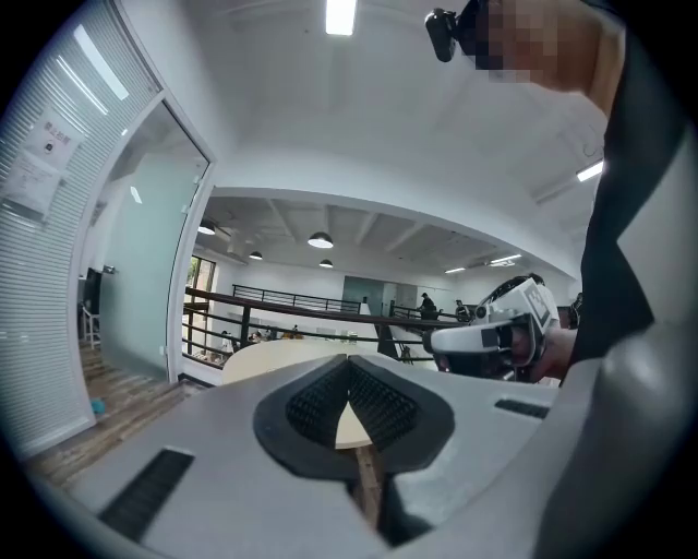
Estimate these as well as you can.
1. Camera-to-spot at pixel (201, 204) range? Roughly is fine.
The depth is 1.2m.
2. Find the depth of the spot at pixel (433, 214). Roughly is fine.
Maybe 1.7m.
3. What depth does the camera see the spot at pixel (319, 324) at? Roughly is fine.
6.7m or so.
4. Estimate how far from the lens the spot at pixel (265, 313) is. Roughly is fine.
The camera is 6.5m from the spot at pixel (265, 313).
5. Please tell me the depth of the spot at pixel (251, 333) as seen from the camera. Roughly is fine.
Around 7.5m.
6. Say how much deeper the spot at pixel (386, 292) sits than the spot at pixel (460, 154). Roughly is fine.
The gap is 5.5m.
